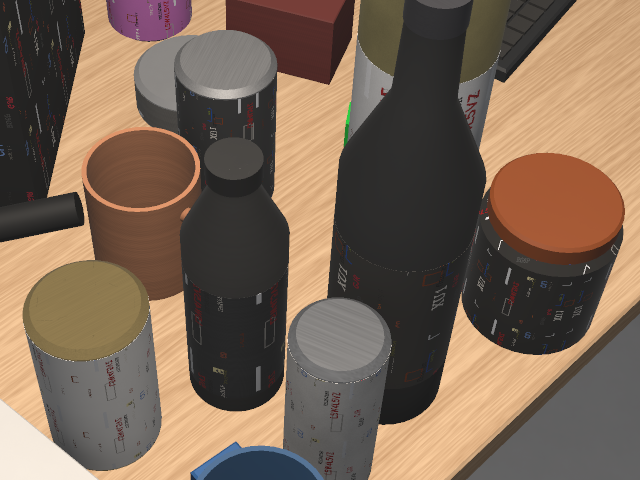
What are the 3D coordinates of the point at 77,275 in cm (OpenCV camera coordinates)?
(-13.0, 1.9, 61.6)

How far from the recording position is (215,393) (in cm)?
69.6

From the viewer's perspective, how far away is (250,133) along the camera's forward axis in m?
0.745

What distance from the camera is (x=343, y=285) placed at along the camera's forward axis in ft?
2.059

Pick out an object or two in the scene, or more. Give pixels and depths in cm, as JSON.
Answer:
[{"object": "can", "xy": [335, 386], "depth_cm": 57.3}]

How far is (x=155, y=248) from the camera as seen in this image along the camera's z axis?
0.720 m

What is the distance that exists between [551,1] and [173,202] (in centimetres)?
42.2

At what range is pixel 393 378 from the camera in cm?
66.8

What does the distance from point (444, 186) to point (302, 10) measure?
346mm

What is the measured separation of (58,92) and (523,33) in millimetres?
372

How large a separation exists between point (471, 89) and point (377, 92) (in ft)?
0.186

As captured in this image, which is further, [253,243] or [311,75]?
[311,75]

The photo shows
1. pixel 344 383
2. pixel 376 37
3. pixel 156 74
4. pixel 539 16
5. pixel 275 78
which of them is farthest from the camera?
pixel 539 16

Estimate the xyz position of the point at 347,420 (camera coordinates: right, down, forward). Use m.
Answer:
(0.014, 0.094, 0.599)

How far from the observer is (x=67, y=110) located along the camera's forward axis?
872 millimetres

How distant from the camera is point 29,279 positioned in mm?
766

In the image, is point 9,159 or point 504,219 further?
point 9,159

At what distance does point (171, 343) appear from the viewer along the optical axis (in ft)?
2.422
